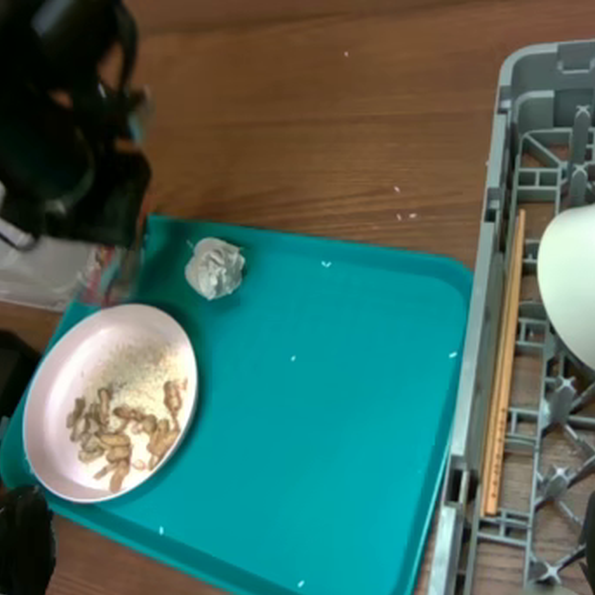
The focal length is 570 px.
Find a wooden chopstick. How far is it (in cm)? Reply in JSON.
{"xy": [510, 301], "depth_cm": 43.9}
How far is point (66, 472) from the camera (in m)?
0.512
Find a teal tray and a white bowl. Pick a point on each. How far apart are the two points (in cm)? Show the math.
Teal tray: at (286, 505), depth ≈ 44.6 cm
White bowl: at (127, 329), depth ≈ 55.9 cm
Difference in the image plane ≈ 21.2 cm
Depth difference = 55.9 - 44.6 = 11.3 cm
Total distance = √(difference in the image plane² + depth difference²) = √(21.2² + 11.3²) = 24.0 cm
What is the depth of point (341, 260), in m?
0.524
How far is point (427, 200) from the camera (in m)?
0.529
